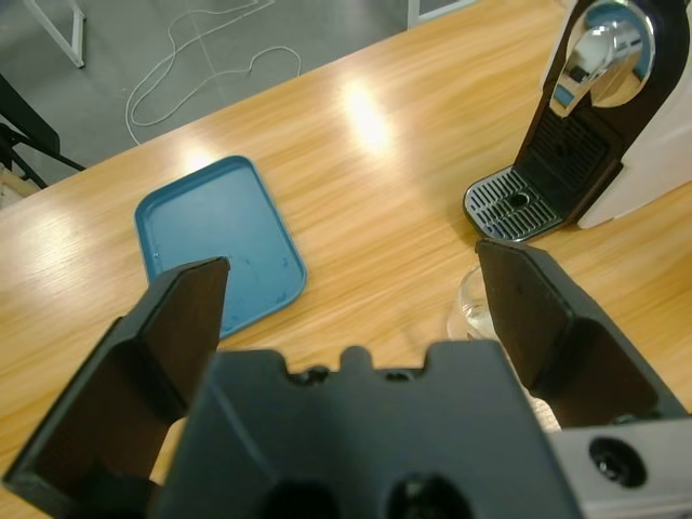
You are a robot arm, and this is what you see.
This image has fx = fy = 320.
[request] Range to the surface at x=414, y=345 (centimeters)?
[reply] 31.7cm
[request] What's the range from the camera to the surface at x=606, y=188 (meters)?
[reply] 0.277m
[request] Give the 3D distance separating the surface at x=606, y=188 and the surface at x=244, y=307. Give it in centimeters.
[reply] 36.6cm
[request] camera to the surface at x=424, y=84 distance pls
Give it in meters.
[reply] 0.458m
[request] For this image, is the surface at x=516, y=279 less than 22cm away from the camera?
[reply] yes
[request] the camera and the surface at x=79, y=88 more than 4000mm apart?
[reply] no
